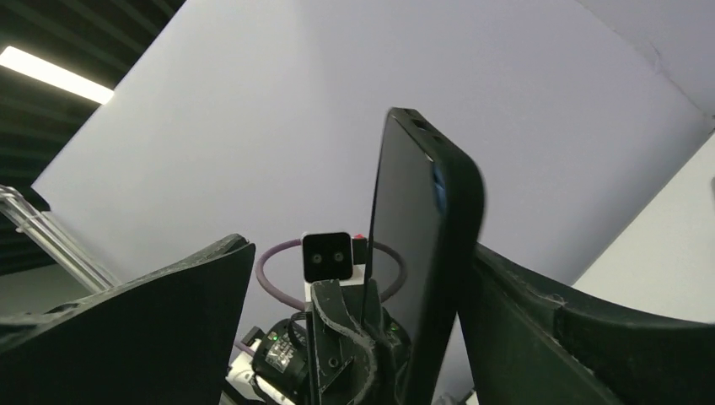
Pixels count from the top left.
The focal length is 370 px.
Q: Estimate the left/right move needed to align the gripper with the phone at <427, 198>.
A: right by 22 millimetres
